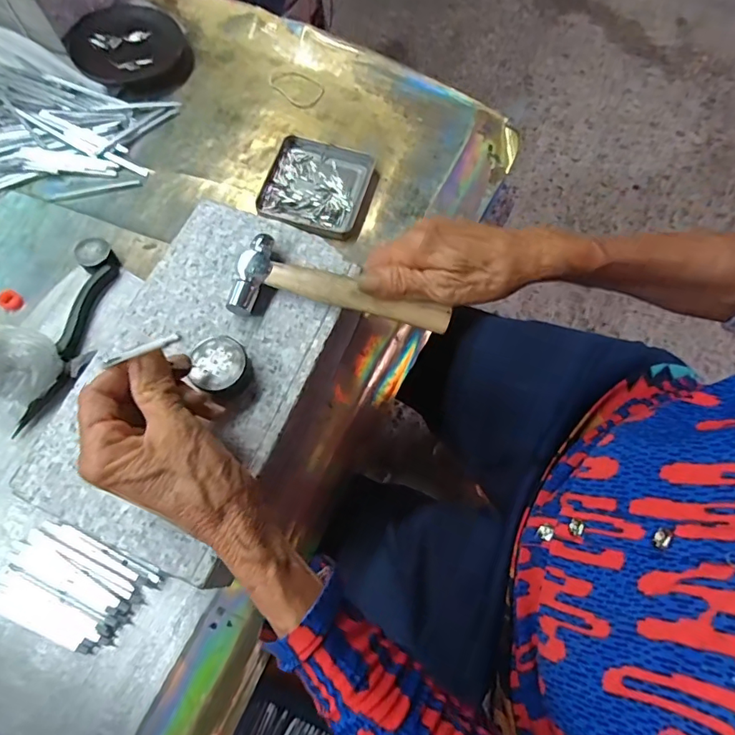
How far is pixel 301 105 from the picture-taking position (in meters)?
0.519

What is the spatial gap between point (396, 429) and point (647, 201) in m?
0.823

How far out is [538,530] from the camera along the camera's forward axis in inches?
13.45

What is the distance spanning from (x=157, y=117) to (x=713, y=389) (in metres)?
0.560

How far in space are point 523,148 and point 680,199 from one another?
383mm

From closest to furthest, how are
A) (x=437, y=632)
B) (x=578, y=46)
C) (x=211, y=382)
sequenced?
(x=211, y=382), (x=437, y=632), (x=578, y=46)

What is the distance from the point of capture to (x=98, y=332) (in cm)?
41.8

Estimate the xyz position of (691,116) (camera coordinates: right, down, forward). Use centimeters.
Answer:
(82.9, -64.4, 123.4)

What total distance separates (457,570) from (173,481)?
24.8cm

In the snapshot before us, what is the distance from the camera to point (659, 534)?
9.94 inches

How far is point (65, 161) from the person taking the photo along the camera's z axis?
48.0 cm

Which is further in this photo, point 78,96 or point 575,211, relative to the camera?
point 575,211

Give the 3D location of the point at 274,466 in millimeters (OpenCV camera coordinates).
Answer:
(-92, 97, 473)

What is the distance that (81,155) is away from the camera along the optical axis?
48.2cm

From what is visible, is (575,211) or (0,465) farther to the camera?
(575,211)

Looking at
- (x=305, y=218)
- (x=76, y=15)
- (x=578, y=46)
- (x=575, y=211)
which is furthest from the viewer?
(x=578, y=46)

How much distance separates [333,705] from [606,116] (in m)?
1.420

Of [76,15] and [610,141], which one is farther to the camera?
[610,141]

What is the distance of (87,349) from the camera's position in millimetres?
409

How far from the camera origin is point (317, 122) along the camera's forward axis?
1.664 ft

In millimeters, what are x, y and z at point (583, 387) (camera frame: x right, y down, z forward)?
(199, 18, 444)

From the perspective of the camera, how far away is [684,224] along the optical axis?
1114 mm

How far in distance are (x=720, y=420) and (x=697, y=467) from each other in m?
0.039
